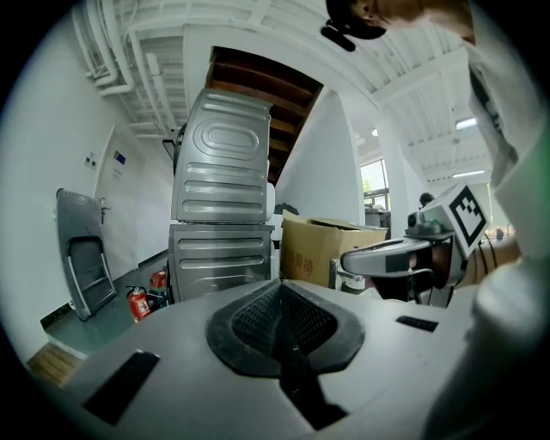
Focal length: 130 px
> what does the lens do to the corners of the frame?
dark fisheye vignetting
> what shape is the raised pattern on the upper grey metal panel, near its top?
concentric rounded ovals
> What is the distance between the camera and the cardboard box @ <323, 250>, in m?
About 0.599 meters.
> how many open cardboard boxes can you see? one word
One
